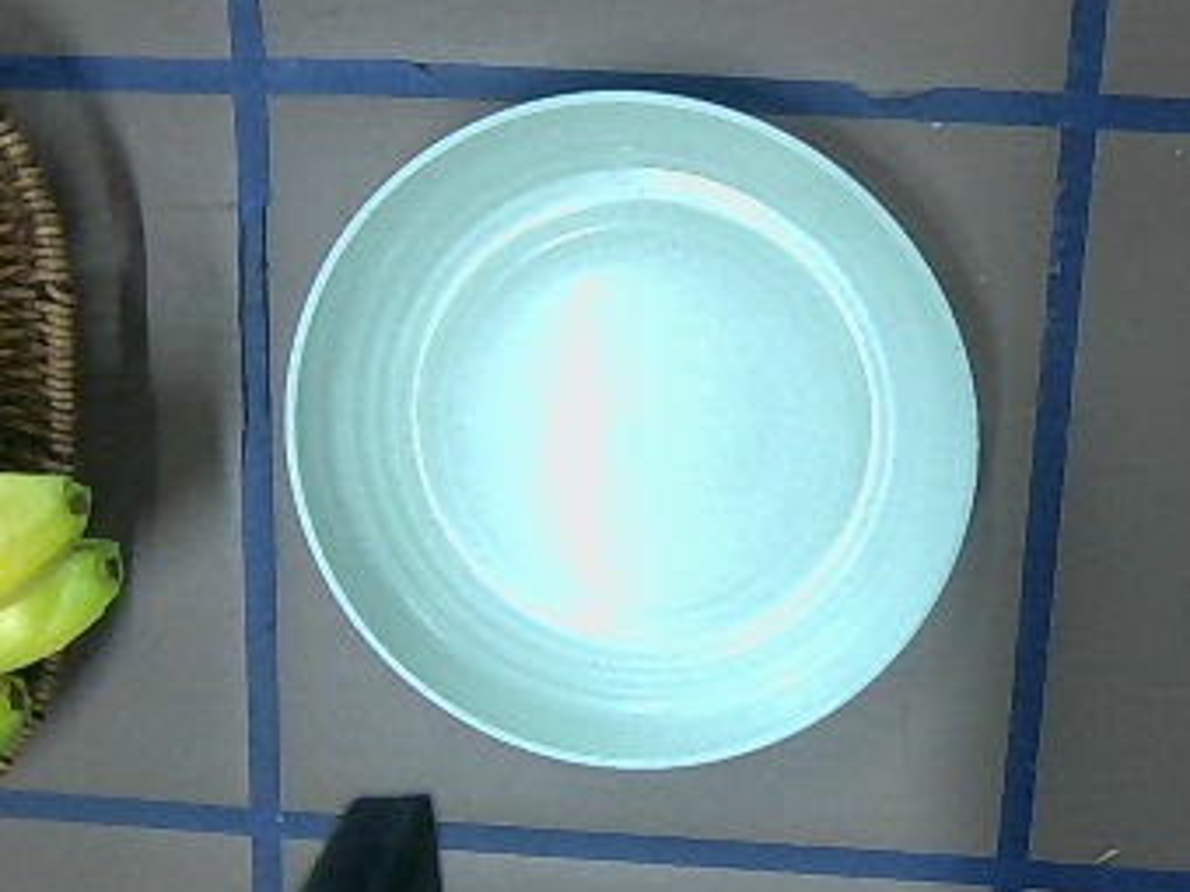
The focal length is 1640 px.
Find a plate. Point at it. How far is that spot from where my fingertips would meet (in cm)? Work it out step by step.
Where the fingertips would meet: at (929, 822), depth ≈ 15.9 cm
Plate: at (635, 421), depth ≈ 48.4 cm
Forward = object depth - fingertip depth = 48.4 - 15.9 = 32.5 cm
Right of the fingertips ≈ -6.4 cm
Down from the fingertips ≈ -4.0 cm
Straight-line distance = sqrt(forward^2 + right^2 + down^2) = sqrt(32.5^2 + (-6.4)^2 + (-4.0)^2) = 33.4 cm
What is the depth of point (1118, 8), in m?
0.46
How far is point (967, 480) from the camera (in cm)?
47.0
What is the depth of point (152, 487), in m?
0.50
